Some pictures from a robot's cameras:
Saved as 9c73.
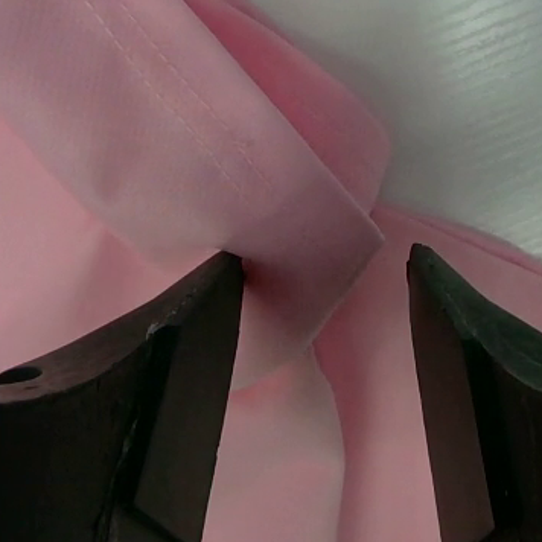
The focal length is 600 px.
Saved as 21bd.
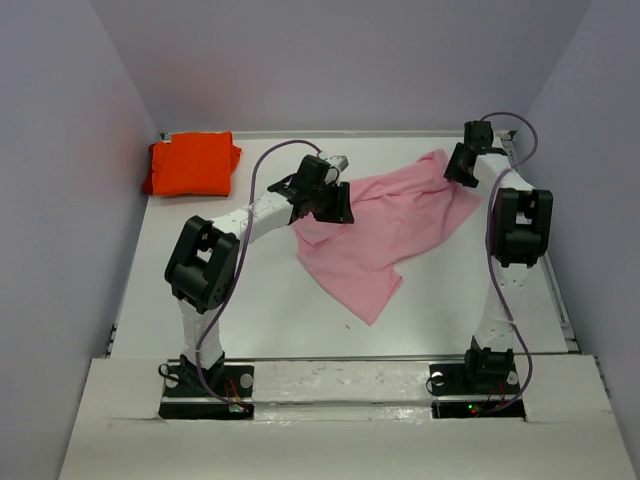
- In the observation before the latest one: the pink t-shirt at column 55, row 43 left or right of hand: Left
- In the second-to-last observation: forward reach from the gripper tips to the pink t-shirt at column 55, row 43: 3.7 cm
